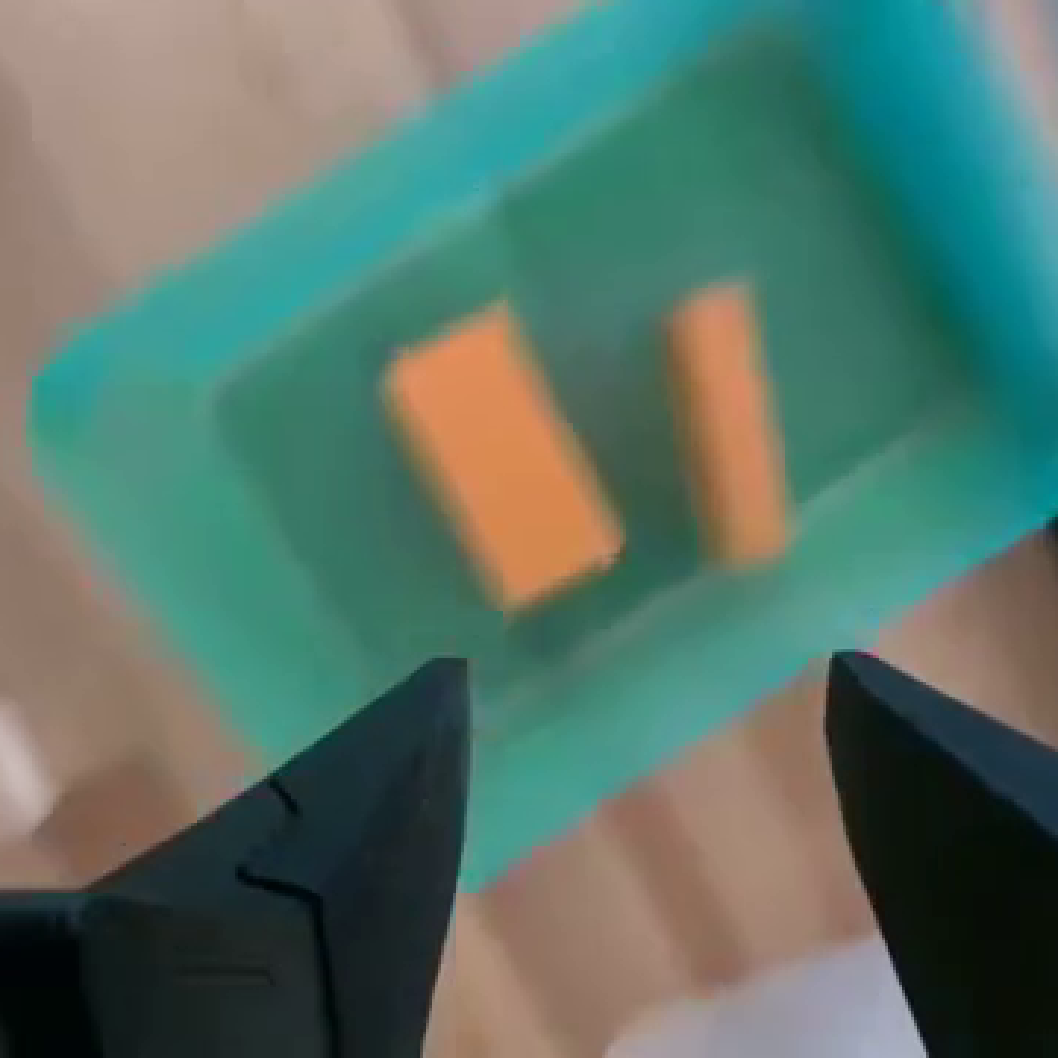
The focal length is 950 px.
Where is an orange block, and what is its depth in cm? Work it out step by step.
Position in the image: (495, 445)
Opposite edges: (438, 338), (565, 583)
Apparent span = √((565 - 438)² + (583 - 338)²) = 276 px
Actual span ≈ 6.1 cm
Distance = focal length × actual span / apparent span = 950 × 6.1 / 276 = 21.0 cm
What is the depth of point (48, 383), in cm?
17.0
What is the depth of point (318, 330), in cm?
23.3
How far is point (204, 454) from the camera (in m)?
0.235
